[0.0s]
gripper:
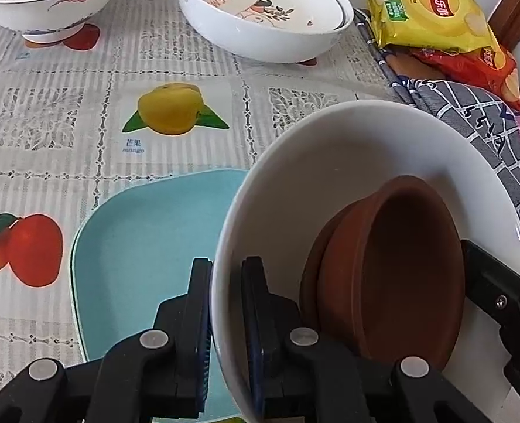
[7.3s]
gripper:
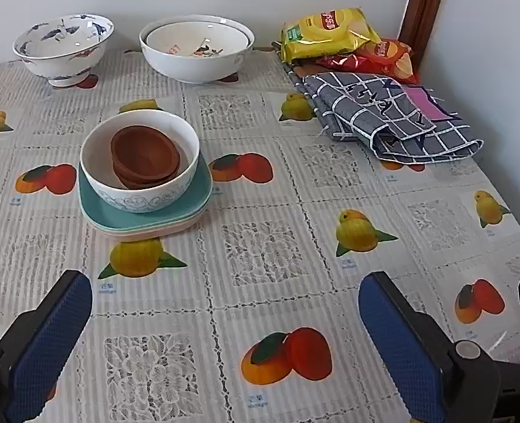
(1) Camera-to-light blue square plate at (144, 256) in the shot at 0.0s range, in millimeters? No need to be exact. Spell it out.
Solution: Two hundred seventeen millimetres.
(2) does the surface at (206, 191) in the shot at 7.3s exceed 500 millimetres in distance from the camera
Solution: No.
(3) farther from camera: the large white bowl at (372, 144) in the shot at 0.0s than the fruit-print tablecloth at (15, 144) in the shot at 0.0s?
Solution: No.
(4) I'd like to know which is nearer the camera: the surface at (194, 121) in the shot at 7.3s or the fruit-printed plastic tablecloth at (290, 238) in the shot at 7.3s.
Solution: The fruit-printed plastic tablecloth at (290, 238) in the shot at 7.3s.
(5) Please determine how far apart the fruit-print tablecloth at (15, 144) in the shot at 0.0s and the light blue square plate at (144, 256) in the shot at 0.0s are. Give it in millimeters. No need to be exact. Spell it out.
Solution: One hundred forty-four millimetres.
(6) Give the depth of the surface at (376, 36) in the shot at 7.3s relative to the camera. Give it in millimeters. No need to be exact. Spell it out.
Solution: Five hundred sixty-nine millimetres.
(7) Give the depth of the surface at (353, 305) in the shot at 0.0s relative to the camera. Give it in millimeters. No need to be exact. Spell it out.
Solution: Eighty-seven millimetres.
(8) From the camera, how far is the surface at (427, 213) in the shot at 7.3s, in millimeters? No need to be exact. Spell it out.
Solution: Four hundred forty-seven millimetres.
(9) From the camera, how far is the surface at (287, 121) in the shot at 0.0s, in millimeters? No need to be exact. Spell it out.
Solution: Three hundred twenty-one millimetres.
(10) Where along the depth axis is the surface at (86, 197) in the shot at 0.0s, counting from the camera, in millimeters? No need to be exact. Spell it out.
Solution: Two hundred thirty-five millimetres.
